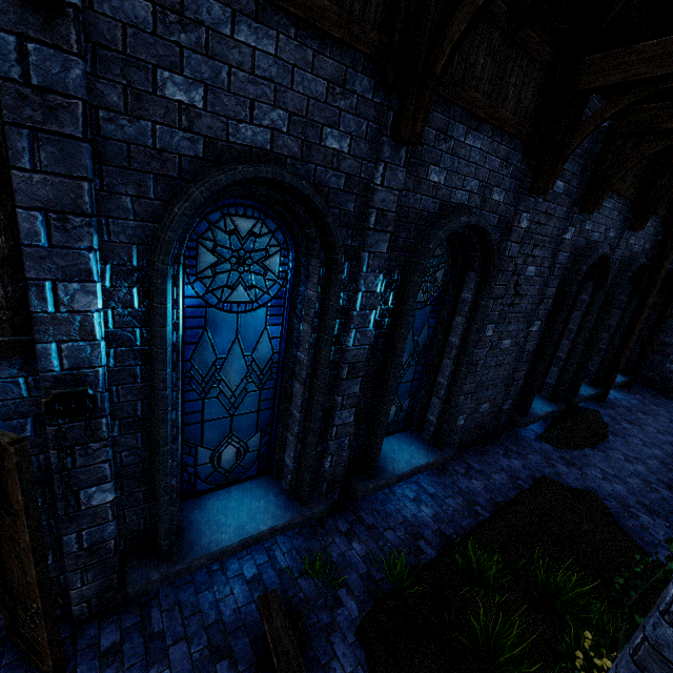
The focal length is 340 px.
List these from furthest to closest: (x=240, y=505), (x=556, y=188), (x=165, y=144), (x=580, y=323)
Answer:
(x=580, y=323) > (x=556, y=188) > (x=240, y=505) > (x=165, y=144)

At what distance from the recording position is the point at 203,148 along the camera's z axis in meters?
2.76

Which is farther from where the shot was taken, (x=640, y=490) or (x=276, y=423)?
(x=640, y=490)

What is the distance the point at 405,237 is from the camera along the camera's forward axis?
4.34 meters

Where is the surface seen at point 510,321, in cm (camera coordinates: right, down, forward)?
(346, -30, 669)

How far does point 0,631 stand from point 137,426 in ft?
8.35

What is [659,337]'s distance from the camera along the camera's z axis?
1348 centimetres

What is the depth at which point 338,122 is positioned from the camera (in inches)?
131

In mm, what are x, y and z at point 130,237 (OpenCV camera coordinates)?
(-1645, -795, 2693)

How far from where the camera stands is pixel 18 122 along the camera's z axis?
82.7 inches

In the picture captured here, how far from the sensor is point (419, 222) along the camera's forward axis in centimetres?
439

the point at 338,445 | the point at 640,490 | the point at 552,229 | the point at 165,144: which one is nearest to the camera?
the point at 165,144

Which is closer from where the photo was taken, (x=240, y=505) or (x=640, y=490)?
(x=240, y=505)

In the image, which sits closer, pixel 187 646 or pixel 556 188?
pixel 187 646

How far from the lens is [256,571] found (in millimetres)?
4340

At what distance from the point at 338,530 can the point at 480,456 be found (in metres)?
3.95

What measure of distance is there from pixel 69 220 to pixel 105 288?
1.79 feet

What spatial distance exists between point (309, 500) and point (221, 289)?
3.17 meters

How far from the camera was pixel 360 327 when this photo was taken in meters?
4.36

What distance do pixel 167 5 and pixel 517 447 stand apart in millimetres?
9363

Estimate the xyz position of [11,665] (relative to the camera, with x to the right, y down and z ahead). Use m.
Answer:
(-3.06, 3.09, 3.17)

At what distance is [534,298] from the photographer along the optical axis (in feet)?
22.7

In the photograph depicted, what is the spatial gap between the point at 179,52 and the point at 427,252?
10.3 ft
